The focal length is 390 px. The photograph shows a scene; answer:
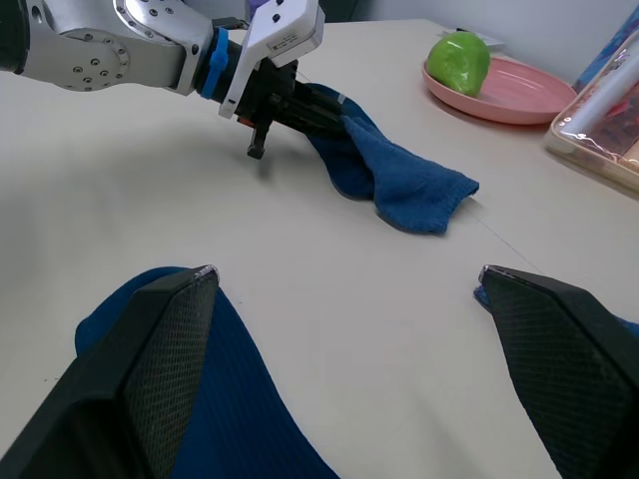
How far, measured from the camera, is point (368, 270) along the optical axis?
26.1 centimetres

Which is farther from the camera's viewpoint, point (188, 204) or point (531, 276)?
point (188, 204)

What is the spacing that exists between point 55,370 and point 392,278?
0.639 feet

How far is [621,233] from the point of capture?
325 mm

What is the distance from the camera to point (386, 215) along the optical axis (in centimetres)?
30.3

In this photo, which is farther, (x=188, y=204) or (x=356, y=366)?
(x=188, y=204)

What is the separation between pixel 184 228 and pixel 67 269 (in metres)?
0.07

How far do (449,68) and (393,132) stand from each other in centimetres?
12.7

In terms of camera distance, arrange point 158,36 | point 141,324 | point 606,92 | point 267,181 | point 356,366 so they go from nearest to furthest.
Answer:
point 141,324
point 356,366
point 158,36
point 267,181
point 606,92

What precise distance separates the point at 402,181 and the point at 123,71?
0.22 m

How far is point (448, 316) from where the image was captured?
239mm

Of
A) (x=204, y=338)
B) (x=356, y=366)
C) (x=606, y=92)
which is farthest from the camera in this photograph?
(x=606, y=92)

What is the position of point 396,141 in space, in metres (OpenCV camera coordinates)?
(0.081, -0.101, 0.396)

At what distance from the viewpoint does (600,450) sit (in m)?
0.06

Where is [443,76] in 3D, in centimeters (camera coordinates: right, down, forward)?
(15.2, -19.8, 46.6)

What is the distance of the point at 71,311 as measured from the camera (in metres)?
0.22

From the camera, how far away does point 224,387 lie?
0.601 ft

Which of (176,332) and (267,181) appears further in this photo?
(267,181)

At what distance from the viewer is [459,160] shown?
1.261 feet

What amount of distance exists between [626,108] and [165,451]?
18.97 inches

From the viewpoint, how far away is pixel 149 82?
282mm

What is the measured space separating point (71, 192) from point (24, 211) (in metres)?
0.03

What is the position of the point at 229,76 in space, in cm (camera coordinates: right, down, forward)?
(-6.6, -12.2, 28.8)
